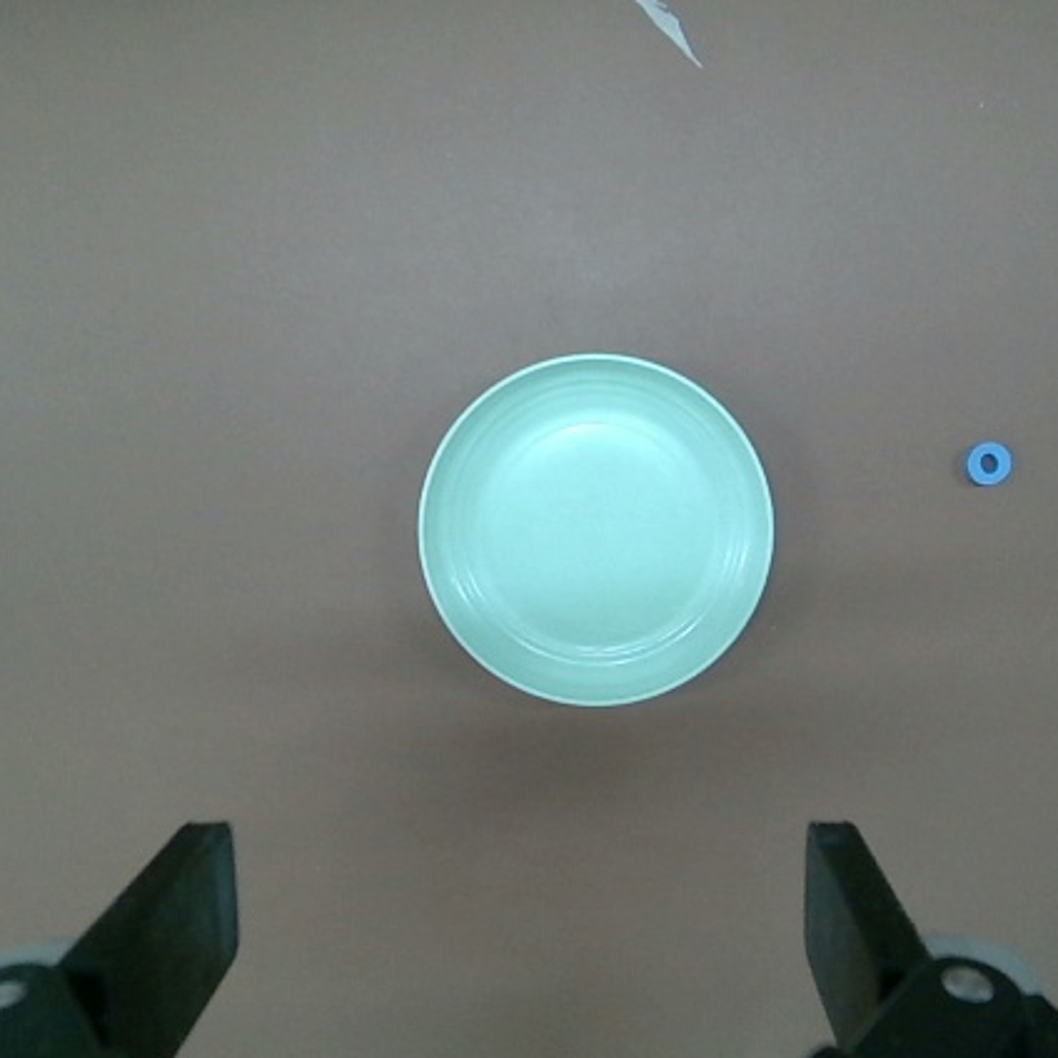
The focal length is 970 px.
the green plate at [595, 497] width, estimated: 196mm
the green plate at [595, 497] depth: 558mm
